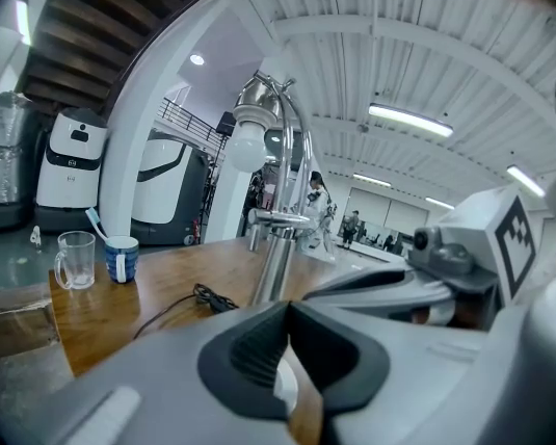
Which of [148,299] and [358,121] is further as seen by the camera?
[358,121]

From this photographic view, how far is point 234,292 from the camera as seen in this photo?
1.234 feet

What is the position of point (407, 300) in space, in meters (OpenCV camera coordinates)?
(0.081, 0.049, 0.074)

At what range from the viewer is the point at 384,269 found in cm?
12.3

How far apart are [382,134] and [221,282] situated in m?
3.03

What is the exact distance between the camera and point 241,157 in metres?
0.17

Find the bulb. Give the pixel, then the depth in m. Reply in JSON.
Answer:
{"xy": [249, 147], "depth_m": 0.167}

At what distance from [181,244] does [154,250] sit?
27.4cm

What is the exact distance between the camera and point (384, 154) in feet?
9.31

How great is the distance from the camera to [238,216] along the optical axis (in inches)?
59.45

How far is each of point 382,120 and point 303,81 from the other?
1.34 m

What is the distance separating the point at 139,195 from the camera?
105.8 cm

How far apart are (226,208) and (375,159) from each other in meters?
3.59

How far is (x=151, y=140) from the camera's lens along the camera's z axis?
1.03 m

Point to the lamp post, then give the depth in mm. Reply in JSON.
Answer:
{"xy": [276, 264], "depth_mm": 118}

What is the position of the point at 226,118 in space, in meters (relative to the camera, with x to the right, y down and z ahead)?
(-0.677, -1.351, 1.763)

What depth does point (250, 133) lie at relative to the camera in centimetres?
16.1

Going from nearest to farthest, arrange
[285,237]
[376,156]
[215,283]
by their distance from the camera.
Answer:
[285,237], [215,283], [376,156]

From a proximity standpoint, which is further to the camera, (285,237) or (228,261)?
(228,261)
